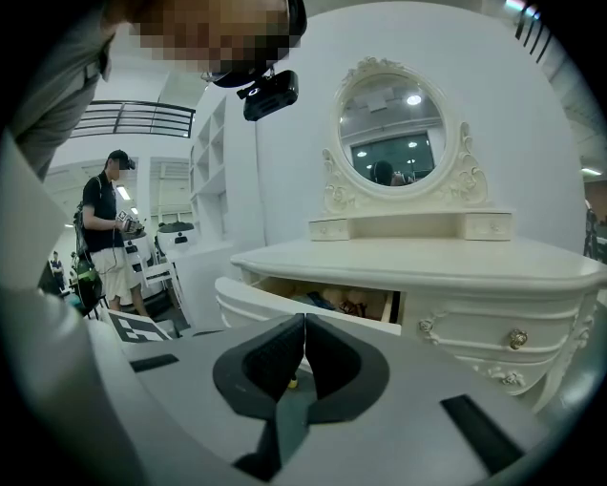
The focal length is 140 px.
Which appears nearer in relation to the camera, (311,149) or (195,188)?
(311,149)

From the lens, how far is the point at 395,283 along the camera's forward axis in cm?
17.8

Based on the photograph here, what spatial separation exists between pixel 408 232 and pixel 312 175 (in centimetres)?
49.6

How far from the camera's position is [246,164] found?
0.843m

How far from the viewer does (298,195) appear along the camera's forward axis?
748 millimetres

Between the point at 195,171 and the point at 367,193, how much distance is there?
145.5cm

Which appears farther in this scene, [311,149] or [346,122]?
[311,149]

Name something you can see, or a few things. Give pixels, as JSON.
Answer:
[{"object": "oval mirror", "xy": [392, 116]}, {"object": "person", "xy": [112, 237]}, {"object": "open drawer", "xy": [254, 305]}]

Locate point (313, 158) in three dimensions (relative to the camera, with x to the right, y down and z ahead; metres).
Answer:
(0.048, -0.418, 0.651)

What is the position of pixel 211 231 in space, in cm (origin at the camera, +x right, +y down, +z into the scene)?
(-83.9, -10.6, 118.9)

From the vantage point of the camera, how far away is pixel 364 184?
0.520 m

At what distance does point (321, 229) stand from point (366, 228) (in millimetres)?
169

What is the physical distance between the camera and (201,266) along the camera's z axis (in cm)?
64.0

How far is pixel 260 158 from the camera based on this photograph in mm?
884

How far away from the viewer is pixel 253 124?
83.2cm

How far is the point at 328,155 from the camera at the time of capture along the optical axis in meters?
0.582

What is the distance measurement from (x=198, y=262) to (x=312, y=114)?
3.105 ft

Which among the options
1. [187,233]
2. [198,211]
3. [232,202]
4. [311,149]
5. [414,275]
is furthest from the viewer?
[187,233]
